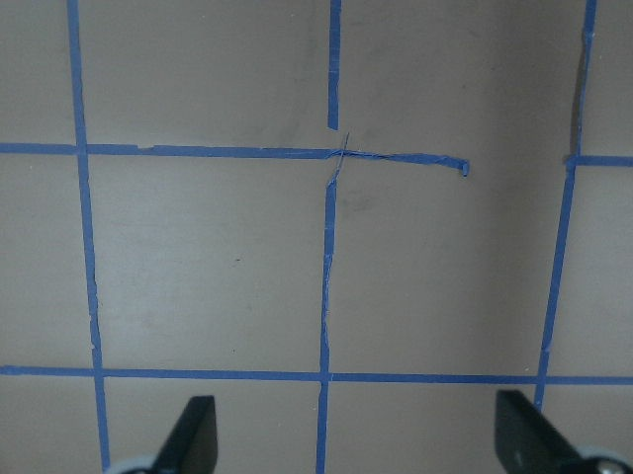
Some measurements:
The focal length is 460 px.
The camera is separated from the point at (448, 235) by 47.1 cm.
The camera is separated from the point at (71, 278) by 47.8 cm.
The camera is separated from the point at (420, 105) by 44.3 cm.
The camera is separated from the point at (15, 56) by 42.8 cm.
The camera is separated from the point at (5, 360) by 49.8 cm.
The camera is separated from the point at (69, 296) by 48.2 cm.
